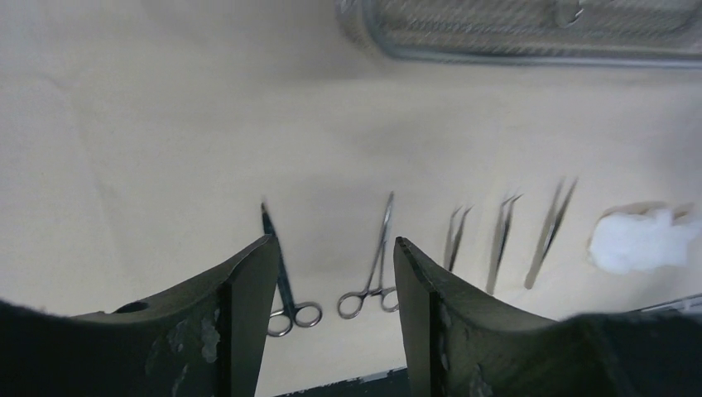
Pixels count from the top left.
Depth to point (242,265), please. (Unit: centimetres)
Approximately 10.4 centimetres.
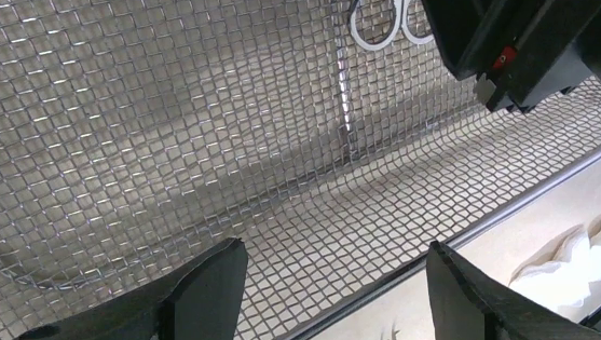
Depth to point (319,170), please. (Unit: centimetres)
Approximately 22.8 centimetres.
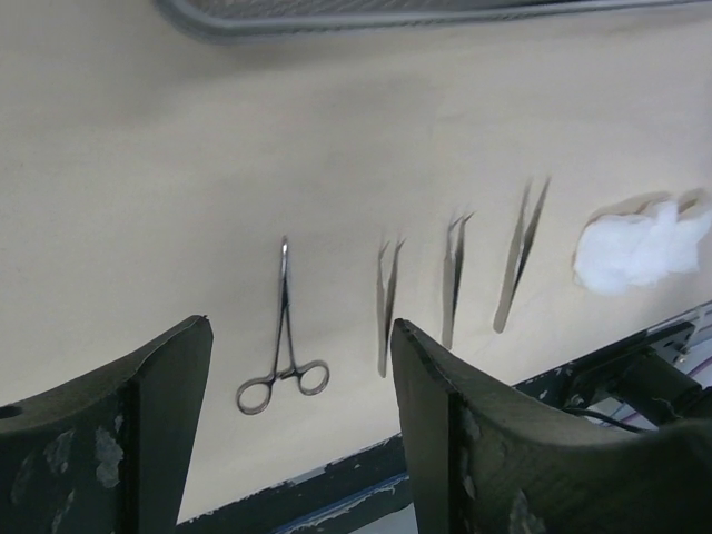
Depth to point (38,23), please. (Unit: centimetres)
Approximately 16.2 centimetres.
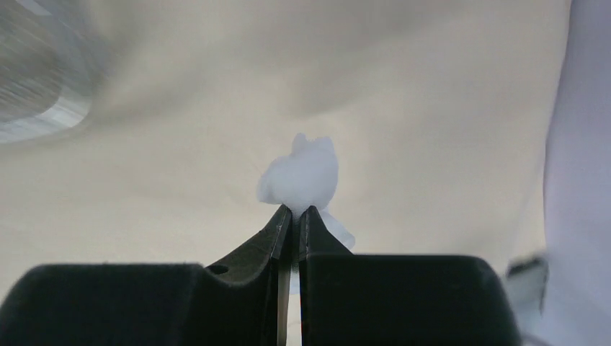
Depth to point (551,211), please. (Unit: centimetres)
Approximately 39.2 centimetres.
